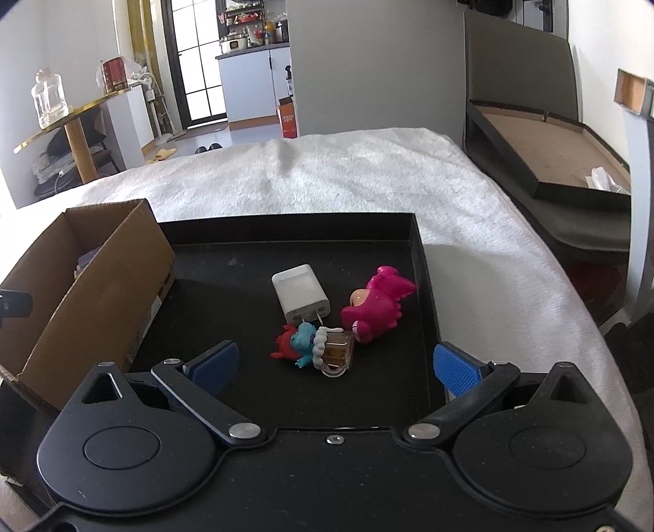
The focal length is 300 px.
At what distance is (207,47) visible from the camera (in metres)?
2.22

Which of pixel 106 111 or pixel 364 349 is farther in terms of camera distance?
pixel 106 111

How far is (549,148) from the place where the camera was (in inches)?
19.04

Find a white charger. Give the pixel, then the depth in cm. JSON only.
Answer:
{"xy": [301, 292], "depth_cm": 23.1}

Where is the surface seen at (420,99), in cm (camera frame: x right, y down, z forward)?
(42.3, -84.0, 131.5)

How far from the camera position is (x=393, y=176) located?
424mm

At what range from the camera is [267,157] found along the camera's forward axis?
543 millimetres

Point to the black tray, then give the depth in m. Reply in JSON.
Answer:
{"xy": [424, 287], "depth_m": 0.224}

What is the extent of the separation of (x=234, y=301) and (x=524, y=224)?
0.32 meters

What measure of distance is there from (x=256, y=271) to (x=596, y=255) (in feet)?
1.50

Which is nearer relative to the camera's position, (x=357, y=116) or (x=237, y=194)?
(x=237, y=194)

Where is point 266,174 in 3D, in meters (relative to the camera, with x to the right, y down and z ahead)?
(-0.116, -0.155, 0.485)

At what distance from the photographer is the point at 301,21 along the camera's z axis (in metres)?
1.05

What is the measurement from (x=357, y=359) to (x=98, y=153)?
1.75 meters

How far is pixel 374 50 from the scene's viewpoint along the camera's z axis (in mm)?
1155

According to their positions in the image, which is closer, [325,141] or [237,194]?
[237,194]

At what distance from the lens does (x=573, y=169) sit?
441mm

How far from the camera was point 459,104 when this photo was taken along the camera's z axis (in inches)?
52.14

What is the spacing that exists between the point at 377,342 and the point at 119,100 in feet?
6.37
